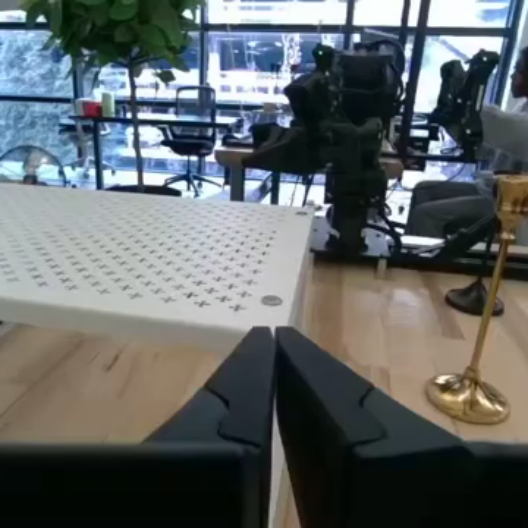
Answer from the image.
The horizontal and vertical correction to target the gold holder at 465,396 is 0.19 metres to the right and 0.18 metres down.
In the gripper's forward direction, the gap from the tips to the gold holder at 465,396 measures 0.25 metres.
